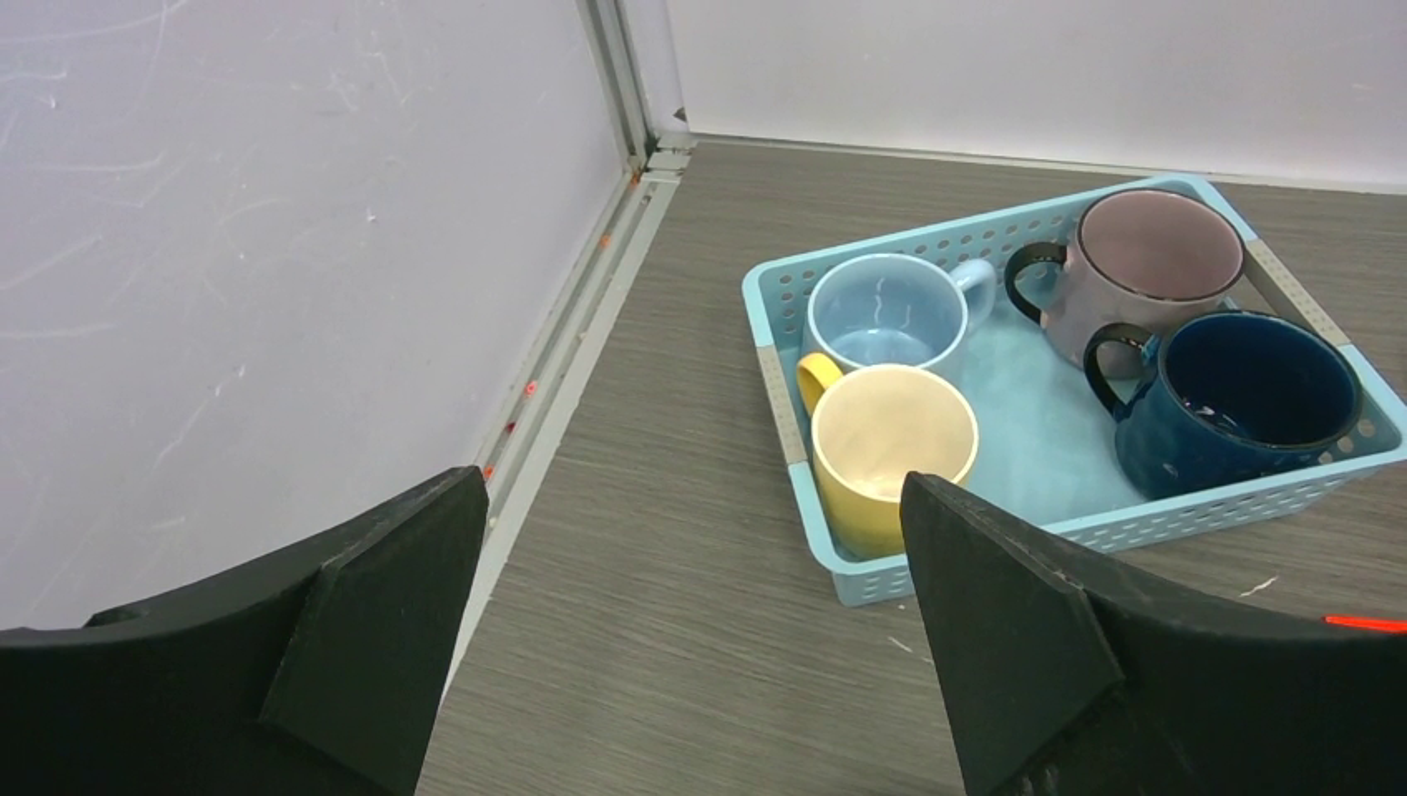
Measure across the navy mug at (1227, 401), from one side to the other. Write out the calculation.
Actual size ≈ 9.1 cm
Edge pixels: (1210, 314), (1243, 480)
Size in pixels = √((1243 − 1210)² + (480 − 314)²) = 169 px
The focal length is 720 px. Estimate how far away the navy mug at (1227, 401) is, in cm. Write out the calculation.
Depth = focal length × actual size / size in pixels = 720 × 9.1 / 169 = 38.8 cm
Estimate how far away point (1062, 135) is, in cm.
58.2
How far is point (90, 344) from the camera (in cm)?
29.0
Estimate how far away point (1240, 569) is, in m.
0.391
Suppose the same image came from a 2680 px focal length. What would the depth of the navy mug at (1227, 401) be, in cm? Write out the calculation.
Depth = focal length × actual size / size in pixels = 2680 × 9.1 / 169 = 144.3 cm
